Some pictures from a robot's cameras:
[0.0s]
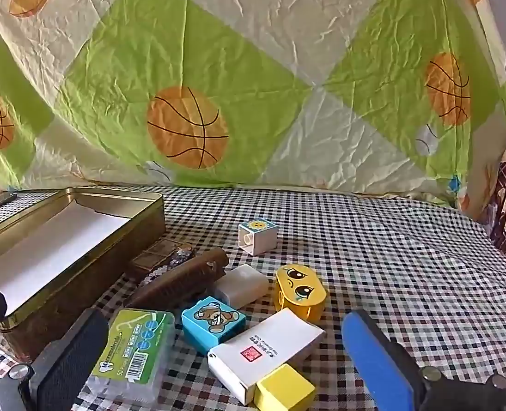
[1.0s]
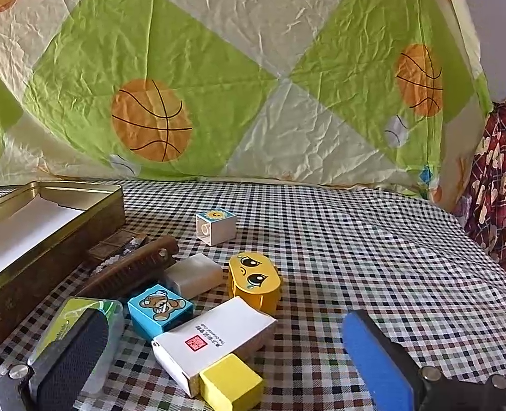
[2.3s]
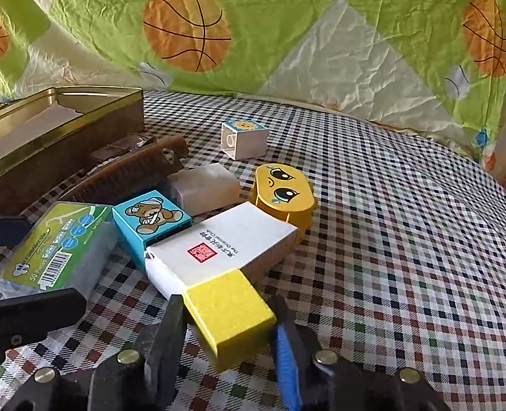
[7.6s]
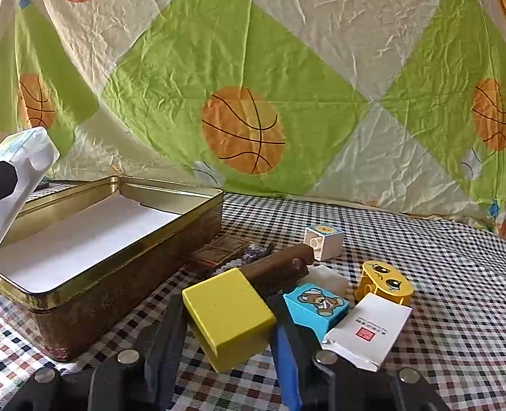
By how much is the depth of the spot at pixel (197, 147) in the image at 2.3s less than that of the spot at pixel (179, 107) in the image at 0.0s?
0.191 meters
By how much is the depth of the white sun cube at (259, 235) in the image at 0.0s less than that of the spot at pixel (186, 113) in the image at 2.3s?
0.060 meters
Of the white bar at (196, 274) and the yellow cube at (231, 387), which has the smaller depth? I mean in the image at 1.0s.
the yellow cube
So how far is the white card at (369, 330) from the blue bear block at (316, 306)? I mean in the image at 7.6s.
approx. 0.040 meters
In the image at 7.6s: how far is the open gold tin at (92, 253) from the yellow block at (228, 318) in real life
approx. 0.233 meters
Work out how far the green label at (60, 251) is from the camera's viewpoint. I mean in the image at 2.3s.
approx. 0.122 meters
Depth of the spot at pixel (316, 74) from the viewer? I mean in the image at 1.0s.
approx. 0.480 meters
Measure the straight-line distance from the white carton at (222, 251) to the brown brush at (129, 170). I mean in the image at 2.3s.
approx. 0.091 meters
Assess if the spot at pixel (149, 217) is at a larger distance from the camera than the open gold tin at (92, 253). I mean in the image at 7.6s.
yes
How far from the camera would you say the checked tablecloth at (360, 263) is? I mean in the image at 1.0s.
approx. 0.316 meters
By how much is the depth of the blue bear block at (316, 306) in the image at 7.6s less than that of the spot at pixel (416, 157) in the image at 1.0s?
0.360 meters
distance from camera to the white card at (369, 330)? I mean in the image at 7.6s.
approx. 0.161 meters
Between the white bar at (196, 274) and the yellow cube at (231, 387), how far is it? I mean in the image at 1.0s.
approx. 0.123 meters
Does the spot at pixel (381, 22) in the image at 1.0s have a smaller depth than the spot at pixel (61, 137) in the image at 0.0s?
yes
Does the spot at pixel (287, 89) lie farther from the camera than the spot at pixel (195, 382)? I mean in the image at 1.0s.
yes
